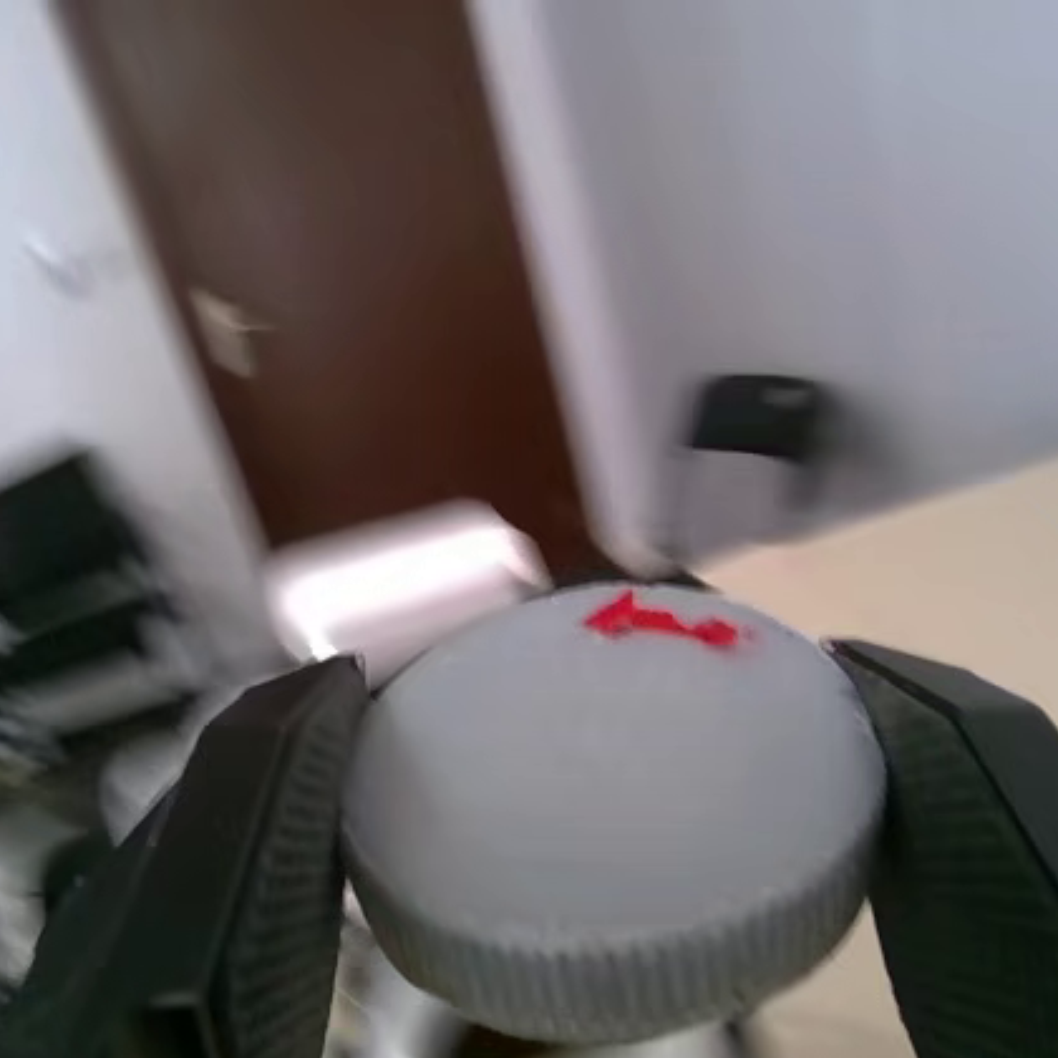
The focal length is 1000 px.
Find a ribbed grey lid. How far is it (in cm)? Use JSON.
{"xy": [618, 792], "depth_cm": 8.6}
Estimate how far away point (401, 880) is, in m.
0.080
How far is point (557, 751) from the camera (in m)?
0.090
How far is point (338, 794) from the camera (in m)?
0.088
